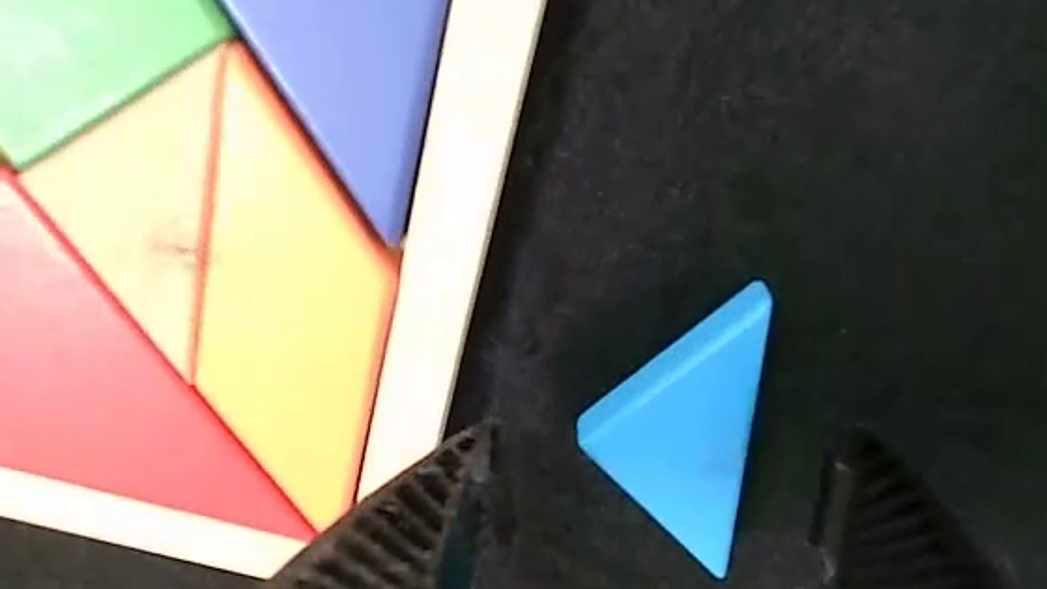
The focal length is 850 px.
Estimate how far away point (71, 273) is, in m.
0.12
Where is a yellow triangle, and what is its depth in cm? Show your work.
Pixel: (124, 187)
Endpoints: (32, 194), (203, 212)
Apparent size = √((203 − 32)² + (212 − 194)²) = 172 px
Actual size ≈ 2.3 cm
Distance = focal length × actual size ÷ apparent size = 850 × 2.3 ÷ 172 = 11.4 cm
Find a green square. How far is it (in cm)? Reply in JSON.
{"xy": [96, 4], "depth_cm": 10.5}
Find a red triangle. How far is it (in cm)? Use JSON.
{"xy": [86, 406], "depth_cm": 12.7}
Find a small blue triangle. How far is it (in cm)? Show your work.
Pixel: (668, 434)
Endpoints: (592, 403), (751, 431)
Apparent size = √((751 − 592)² + (431 − 403)²) = 161 px
Actual size ≈ 2.4 cm
Distance = focal length × actual size ÷ apparent size = 850 × 2.4 ÷ 161 = 12.7 cm
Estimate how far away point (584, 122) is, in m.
0.11
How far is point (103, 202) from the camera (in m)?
0.12
